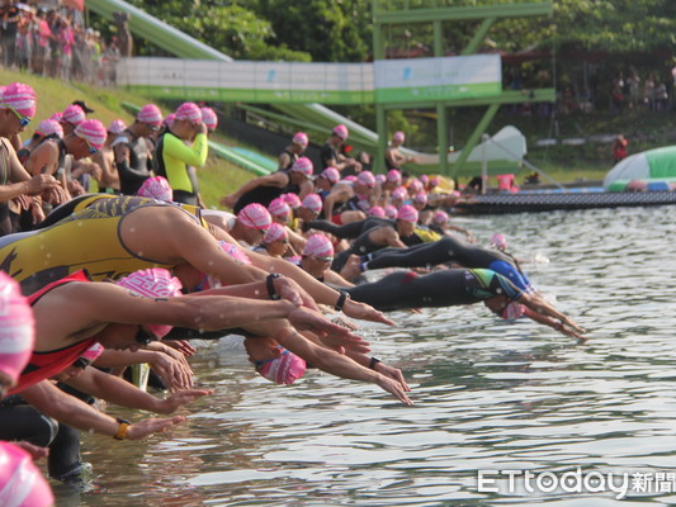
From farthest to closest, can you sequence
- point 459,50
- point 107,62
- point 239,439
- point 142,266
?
point 459,50
point 107,62
point 239,439
point 142,266

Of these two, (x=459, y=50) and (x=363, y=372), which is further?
(x=459, y=50)

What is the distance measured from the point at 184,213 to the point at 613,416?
11.4 feet

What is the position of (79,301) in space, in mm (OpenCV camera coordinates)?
(-1112, 204, 5996)

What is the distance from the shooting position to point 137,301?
6.08m

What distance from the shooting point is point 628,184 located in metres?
38.9

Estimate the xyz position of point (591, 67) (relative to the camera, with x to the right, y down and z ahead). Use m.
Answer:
(10.78, -7.90, 59.48)

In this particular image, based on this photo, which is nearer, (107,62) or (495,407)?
(495,407)

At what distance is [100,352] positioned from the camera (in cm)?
725

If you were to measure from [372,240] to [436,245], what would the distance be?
2.62 metres

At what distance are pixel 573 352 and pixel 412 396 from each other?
2517 mm

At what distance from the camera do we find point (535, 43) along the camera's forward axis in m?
59.1

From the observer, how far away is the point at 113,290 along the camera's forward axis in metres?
6.07

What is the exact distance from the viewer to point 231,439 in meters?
9.21

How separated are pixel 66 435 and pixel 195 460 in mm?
1111

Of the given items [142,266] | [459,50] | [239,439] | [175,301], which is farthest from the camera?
[459,50]

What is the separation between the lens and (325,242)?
13.3 meters

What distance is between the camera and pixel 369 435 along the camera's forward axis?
9.10 m

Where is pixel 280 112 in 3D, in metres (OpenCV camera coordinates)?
(-1.96, -4.85, 47.89)

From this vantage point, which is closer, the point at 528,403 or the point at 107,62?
the point at 528,403

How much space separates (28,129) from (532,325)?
44.8ft

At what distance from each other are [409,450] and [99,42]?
28999 mm

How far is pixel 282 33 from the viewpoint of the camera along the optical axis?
54.4m
